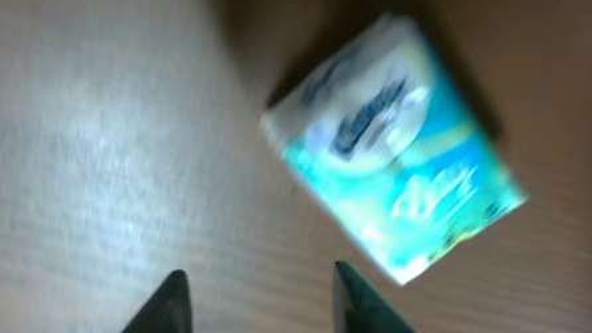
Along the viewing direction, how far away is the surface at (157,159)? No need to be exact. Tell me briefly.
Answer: Estimated at 15 centimeters.
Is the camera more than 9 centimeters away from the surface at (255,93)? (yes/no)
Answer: Yes
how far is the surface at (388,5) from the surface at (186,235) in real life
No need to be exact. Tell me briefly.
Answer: About 11 centimeters.
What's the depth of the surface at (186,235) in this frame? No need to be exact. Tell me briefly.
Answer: It's roughly 16 centimeters from the lens.
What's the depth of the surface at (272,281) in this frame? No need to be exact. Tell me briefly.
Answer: Maybe 18 centimeters.
